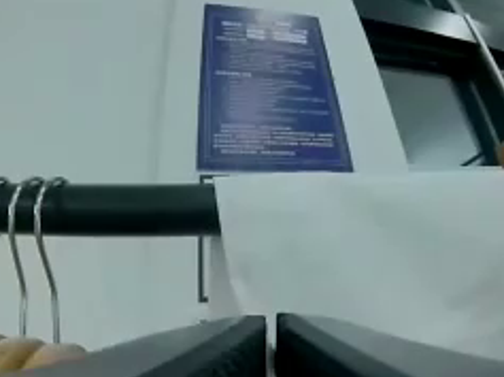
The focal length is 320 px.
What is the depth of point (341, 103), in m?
0.69
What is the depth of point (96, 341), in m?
0.40
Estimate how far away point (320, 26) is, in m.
0.80
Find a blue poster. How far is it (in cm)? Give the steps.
Pixel: (269, 101)
Edge pixels: (200, 88), (332, 88)
Size in pixels = 332 - 200 = 132 px
Physical size ≈ 28.6 cm
Distance = focal length * physical size / size in pixels = 320 * 28.6 / 132 = 69.3 cm
